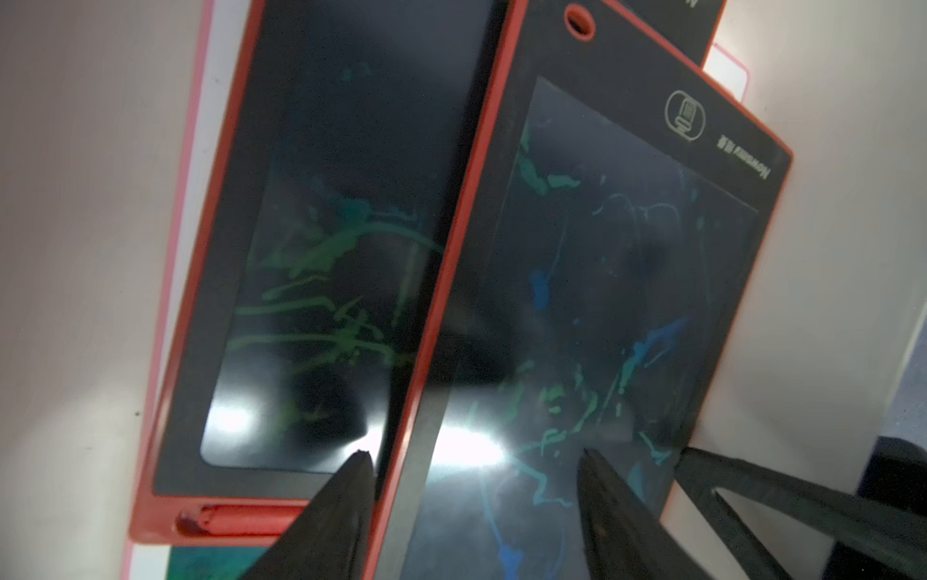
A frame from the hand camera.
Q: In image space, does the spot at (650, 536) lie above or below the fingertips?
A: Below.
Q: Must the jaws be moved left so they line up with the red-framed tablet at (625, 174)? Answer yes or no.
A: No.
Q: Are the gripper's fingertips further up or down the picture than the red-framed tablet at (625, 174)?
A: Down.
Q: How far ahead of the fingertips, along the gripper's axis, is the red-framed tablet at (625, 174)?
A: 2.3 inches.
